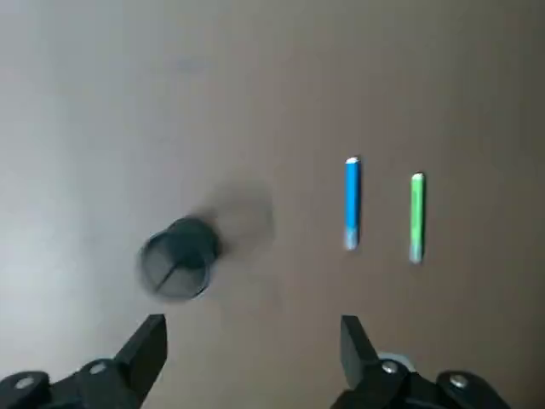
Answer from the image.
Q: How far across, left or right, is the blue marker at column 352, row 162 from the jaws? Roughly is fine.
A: Right: 13 cm.
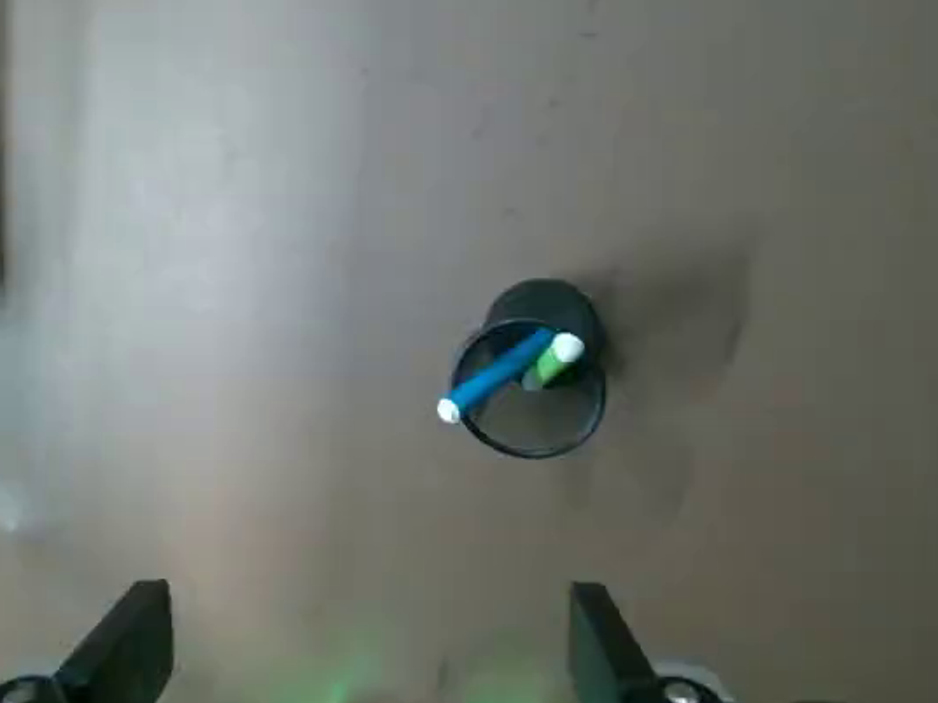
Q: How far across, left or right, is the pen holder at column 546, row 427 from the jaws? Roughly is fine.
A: Right: 10 cm.
